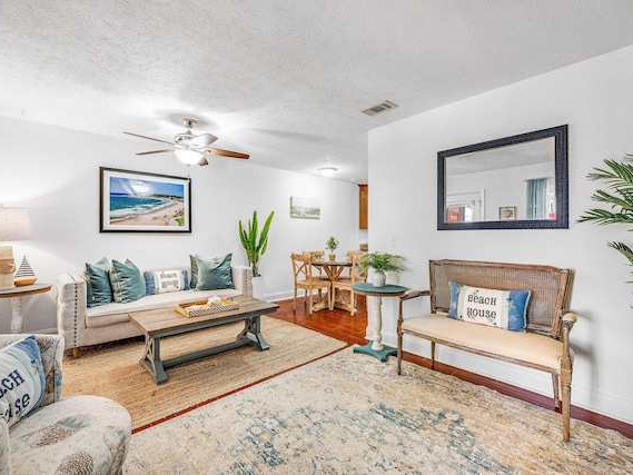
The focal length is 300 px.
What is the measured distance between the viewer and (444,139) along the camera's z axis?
2939 millimetres

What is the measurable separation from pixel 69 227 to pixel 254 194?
264 cm

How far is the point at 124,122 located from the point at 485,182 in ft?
12.4

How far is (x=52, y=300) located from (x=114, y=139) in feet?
6.86

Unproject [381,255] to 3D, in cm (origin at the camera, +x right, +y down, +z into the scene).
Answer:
(69, 19, 323)

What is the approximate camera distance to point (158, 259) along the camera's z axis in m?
4.12

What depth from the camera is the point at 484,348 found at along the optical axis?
2.11 m

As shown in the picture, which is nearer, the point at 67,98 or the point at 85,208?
the point at 67,98

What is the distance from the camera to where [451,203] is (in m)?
2.86

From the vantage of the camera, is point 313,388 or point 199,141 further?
point 199,141

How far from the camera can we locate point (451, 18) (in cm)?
176

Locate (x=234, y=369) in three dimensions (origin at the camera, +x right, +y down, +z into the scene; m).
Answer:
(-0.74, 1.18, 2.64)

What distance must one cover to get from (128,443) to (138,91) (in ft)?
8.62

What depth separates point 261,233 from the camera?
16.2 feet

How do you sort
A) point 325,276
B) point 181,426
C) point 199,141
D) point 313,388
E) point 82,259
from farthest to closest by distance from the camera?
point 325,276 > point 82,259 > point 199,141 > point 313,388 > point 181,426

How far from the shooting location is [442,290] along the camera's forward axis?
111 inches

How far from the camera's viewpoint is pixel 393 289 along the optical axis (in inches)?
112

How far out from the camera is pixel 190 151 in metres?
3.17

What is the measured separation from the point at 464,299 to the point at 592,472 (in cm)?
120

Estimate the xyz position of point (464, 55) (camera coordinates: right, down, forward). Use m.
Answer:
(1.03, -1.27, 2.12)

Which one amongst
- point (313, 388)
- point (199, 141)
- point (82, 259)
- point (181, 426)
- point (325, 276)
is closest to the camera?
point (181, 426)

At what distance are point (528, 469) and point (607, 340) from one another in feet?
3.76
